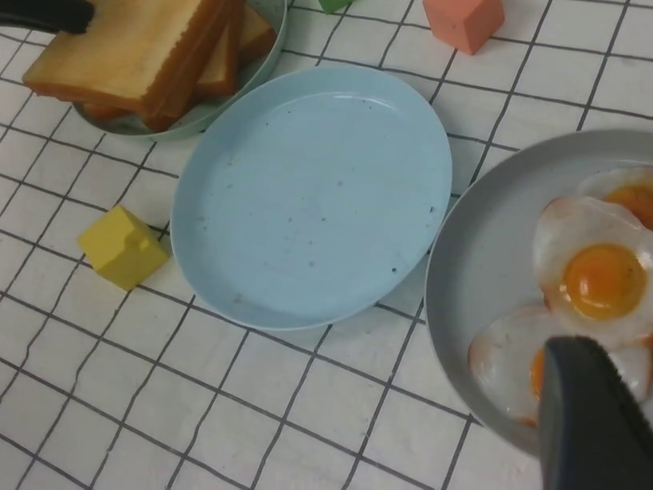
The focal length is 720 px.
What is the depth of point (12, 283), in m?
0.513
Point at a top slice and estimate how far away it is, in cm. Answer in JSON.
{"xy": [110, 66], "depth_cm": 48.0}
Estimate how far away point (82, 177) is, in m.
0.538
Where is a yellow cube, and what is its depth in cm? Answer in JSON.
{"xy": [124, 252], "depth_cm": 45.2}
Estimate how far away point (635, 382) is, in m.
0.349
